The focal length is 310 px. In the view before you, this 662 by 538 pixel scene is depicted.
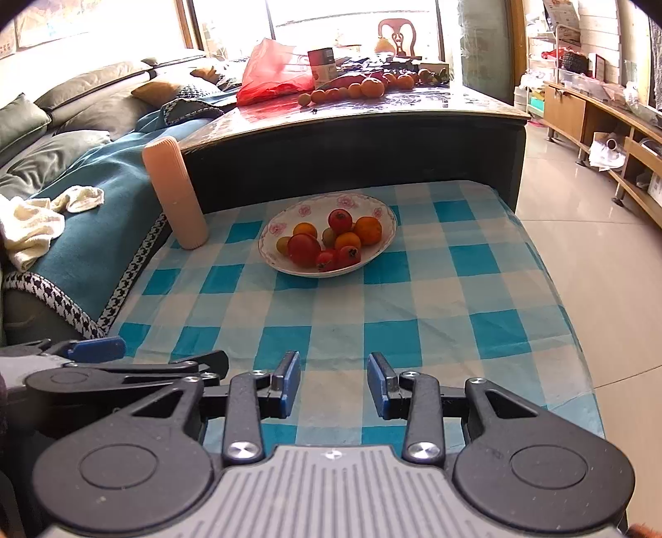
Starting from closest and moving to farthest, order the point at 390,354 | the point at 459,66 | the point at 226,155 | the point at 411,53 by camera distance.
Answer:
the point at 390,354 → the point at 226,155 → the point at 459,66 → the point at 411,53

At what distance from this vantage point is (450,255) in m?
0.372

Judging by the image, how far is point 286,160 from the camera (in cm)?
48.2

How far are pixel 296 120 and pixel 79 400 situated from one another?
0.467 metres

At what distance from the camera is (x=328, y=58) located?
637mm

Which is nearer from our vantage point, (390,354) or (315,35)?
(390,354)

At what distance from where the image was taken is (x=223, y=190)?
1.742 feet

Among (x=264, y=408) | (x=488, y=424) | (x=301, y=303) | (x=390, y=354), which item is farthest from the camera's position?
(x=301, y=303)

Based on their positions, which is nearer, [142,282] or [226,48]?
[142,282]

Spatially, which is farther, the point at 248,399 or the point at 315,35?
the point at 315,35

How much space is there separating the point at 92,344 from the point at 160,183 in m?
0.301

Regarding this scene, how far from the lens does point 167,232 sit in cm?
52.4

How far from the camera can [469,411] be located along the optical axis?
3.04 inches

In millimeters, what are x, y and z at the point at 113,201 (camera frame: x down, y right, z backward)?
(-136, -347, -385)

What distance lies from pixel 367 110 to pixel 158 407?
48.1cm

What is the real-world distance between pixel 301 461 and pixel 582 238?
114.2 centimetres

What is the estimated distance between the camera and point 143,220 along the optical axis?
0.451 meters

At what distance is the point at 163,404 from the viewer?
75 millimetres

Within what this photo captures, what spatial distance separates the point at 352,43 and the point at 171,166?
65.53 inches

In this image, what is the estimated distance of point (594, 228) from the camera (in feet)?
2.651

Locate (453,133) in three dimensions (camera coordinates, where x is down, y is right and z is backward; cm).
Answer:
(-24.8, 19.5, -42.6)

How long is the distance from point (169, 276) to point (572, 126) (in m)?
1.912

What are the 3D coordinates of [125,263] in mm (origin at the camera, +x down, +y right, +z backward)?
(-38, -326, -407)
